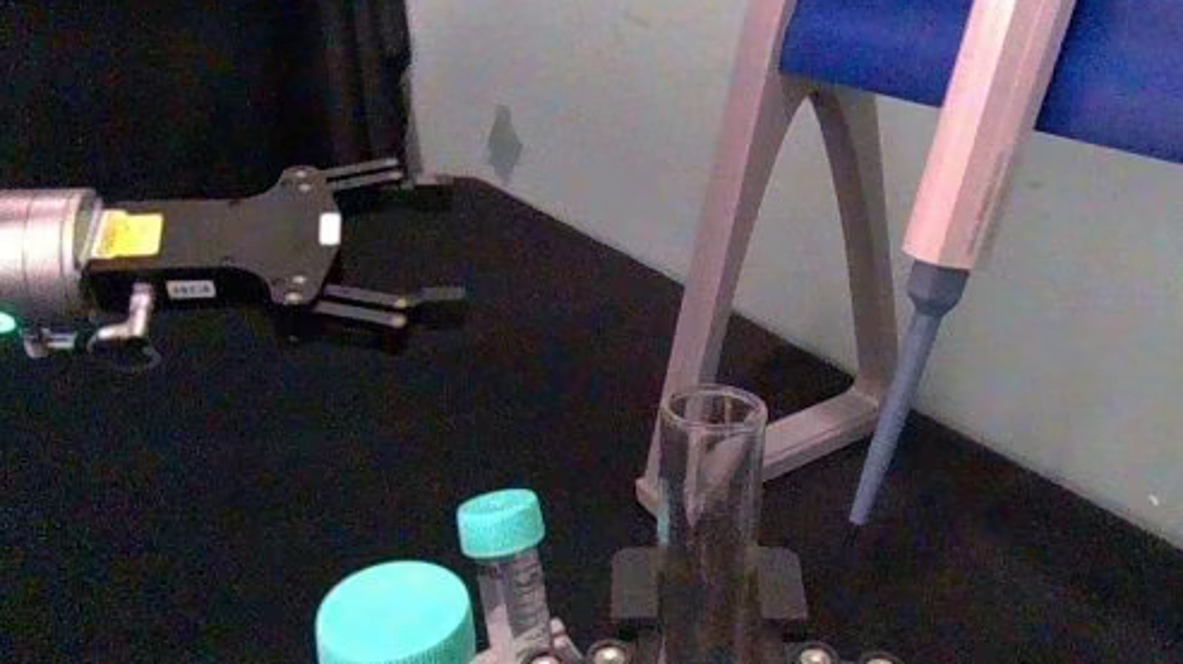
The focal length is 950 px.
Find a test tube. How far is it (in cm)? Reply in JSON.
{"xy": [718, 518], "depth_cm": 14.1}
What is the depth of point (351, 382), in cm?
56.2
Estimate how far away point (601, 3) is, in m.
0.704
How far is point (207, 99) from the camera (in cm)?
95.7
